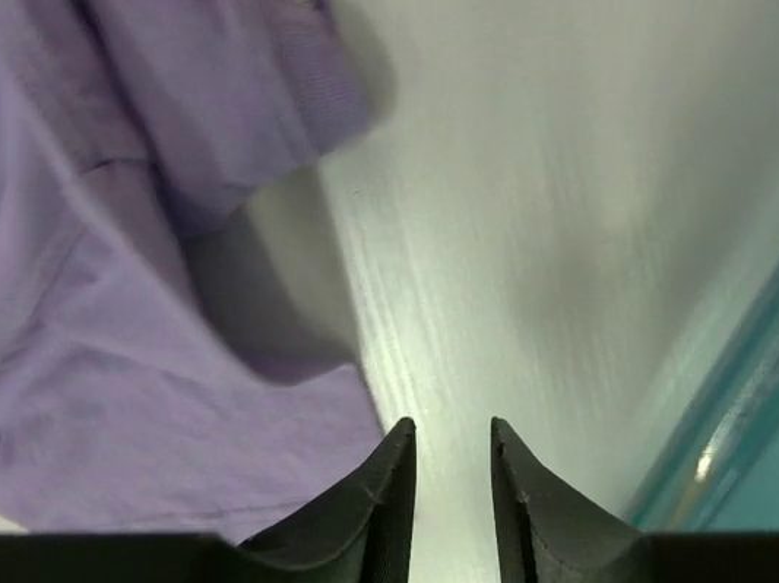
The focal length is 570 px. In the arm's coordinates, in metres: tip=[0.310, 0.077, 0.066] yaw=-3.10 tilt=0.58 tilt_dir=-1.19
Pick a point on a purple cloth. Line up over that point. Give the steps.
Purple cloth: pixel (126, 292)
Going straight down, the gripper lands at: (486, 359)
Error right in the image: about -0.132 m
Error up in the image: about 0.022 m
Image right, in the arm's axes = (cos(yaw), sin(yaw)) = (cos(-3.10), sin(-3.10)) = (-0.999, -0.042)
Image up, in the arm's axes = (-sin(yaw), cos(yaw)) = (0.042, -0.999)
Move = error right * image right + error up * image up = -0.132 * (-0.999, -0.042) + 0.022 * (0.042, -0.999) = (0.133, -0.016) m
Goal = tip + move = (0.310, 0.077) + (0.133, -0.016) = (0.443, 0.061) m
Distance to move = sqrt(0.133^2 + (-0.016)^2) = 0.134 m
Lined up before moving (within 0.02 m)? 0.134 >= 0.02, so no
